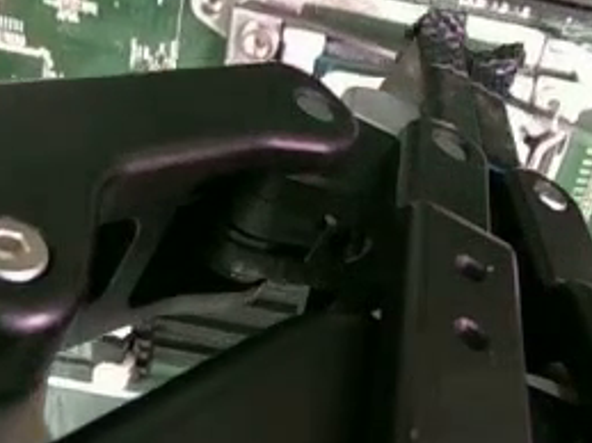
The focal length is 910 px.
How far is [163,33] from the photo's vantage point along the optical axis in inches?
8.41

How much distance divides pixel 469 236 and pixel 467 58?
0.07 m

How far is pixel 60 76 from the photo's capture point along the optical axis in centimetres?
22.4

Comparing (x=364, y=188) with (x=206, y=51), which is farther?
(x=206, y=51)

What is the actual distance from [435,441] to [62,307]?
0.100 feet

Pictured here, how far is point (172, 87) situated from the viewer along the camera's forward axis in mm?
103

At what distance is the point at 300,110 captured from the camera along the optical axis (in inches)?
4.37

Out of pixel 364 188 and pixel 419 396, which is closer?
pixel 419 396

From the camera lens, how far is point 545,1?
19.4cm

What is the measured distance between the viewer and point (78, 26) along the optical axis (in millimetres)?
215

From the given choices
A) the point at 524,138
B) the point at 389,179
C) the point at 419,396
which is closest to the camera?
the point at 419,396

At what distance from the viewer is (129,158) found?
90 mm

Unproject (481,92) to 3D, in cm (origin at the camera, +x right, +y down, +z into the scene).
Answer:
(3.0, -2.1, 14.5)

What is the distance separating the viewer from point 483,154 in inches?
4.82

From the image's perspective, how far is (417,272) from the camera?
8.7 cm

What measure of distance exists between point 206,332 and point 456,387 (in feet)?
0.62

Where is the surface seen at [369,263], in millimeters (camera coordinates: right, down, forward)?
(8, 5, 102)

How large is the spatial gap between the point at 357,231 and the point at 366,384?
0.03 meters

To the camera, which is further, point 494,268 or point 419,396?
point 494,268

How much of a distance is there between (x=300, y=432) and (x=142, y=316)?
0.111ft

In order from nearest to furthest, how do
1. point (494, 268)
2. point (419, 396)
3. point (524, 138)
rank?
point (419, 396) → point (494, 268) → point (524, 138)

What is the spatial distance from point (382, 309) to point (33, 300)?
0.107 ft

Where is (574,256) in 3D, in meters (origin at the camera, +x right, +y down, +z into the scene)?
(0.034, 0.004, 0.110)
